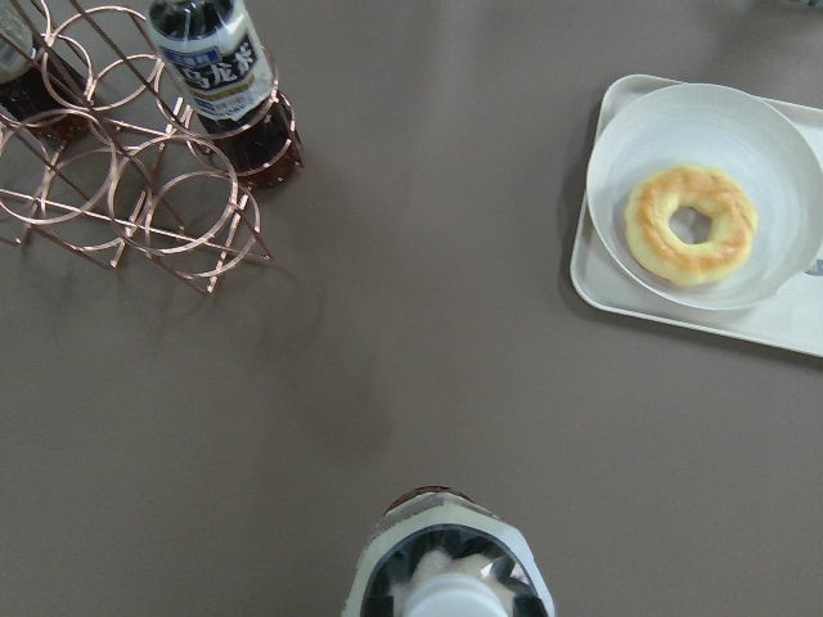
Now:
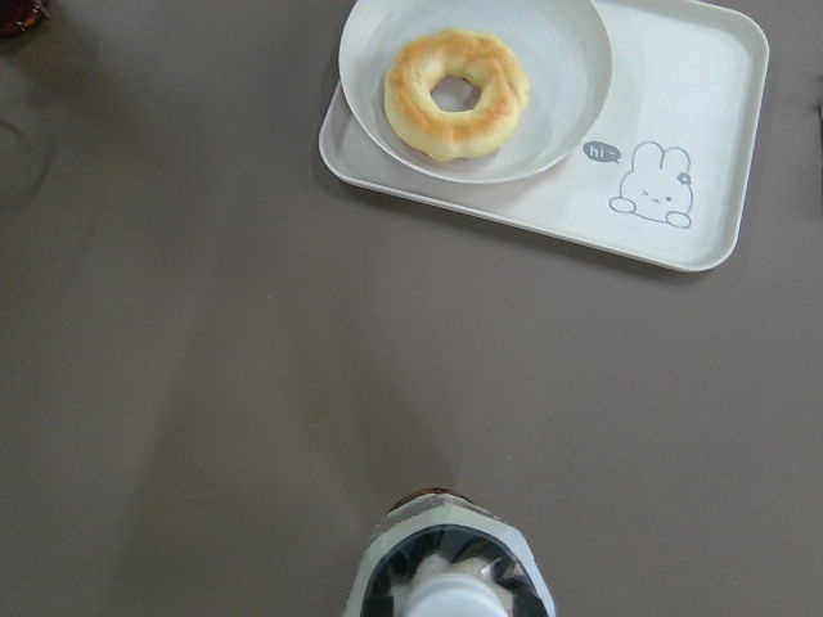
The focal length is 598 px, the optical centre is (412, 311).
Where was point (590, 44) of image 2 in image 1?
[799, 170]
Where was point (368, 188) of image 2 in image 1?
[616, 312]
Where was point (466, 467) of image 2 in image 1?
[732, 560]
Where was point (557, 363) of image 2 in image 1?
[798, 463]
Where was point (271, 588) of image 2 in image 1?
out of view
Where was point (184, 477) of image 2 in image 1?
hidden
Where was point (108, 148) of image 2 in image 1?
[376, 283]
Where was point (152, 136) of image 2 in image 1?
[414, 271]
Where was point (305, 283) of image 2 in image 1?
[570, 401]
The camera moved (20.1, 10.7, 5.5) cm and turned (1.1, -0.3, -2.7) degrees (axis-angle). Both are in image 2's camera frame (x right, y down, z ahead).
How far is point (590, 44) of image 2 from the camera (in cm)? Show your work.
Same point in image 1: (799, 170)
Lens distortion: small
Without the rotation = (799, 170) rotated by (-1.1, 0.3, 2.7) degrees = (808, 200)
Shift in x = 808 - 590 = 218 px
Pixels from centre = 808 - 412 = 396 px
Depth = (focal length * move right - pixels from centre * move ahead) / shift = (598 * 20.1 - 396 * 5.5) / 218 = (12019.8 - 2178) / 218 = 9841.8 / 218 = 45.1 cm
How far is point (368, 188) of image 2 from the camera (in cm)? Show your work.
Same point in image 1: (616, 312)
Lens distortion: small
Without the rotation = (616, 312) rotated by (-1.1, 0.3, 2.7) degrees = (619, 333)
Shift in x = 619 - 368 = 251 px
Pixels from centre = 619 - 412 = 207 px
Depth = (focal length * move right - pixels from centre * move ahead) / shift = (598 * 20.1 - 207 * 5.5) / 251 = (12019.8 - 1138.5) / 251 = 10881.3 / 251 = 43.4 cm
